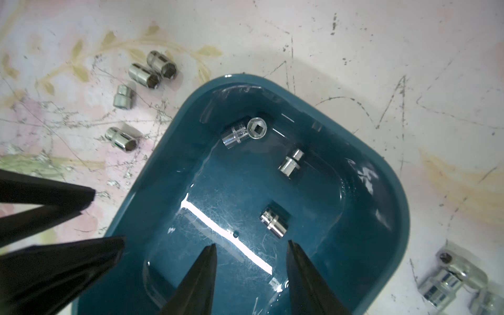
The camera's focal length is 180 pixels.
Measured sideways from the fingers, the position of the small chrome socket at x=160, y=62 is 9.2 centimeters left.
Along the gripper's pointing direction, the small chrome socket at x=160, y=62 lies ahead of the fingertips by 13.4 centimeters.
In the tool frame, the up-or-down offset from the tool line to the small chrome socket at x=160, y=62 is 8.5 centimeters up.
